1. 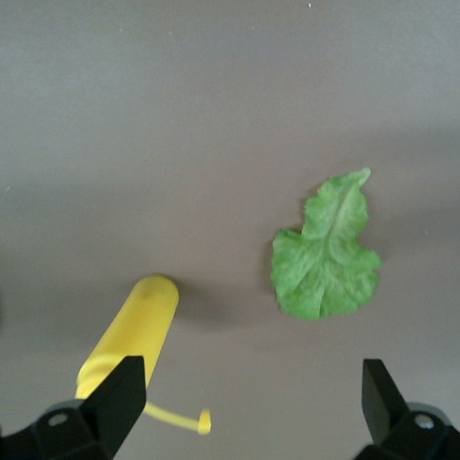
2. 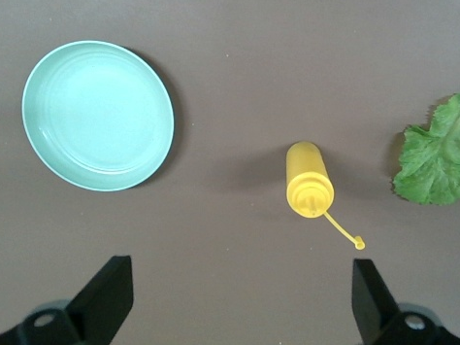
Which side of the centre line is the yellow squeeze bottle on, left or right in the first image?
Left
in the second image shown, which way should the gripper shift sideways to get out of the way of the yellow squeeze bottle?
Left
